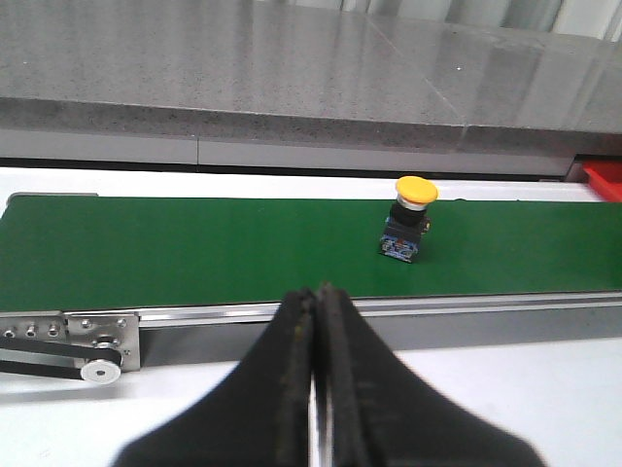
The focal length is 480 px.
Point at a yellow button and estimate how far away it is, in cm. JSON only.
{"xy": [418, 190], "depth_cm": 42.1}
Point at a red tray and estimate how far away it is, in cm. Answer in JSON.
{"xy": [605, 172], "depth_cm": 78.5}
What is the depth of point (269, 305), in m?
0.389
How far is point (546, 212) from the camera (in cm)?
55.9
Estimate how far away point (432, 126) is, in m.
0.673
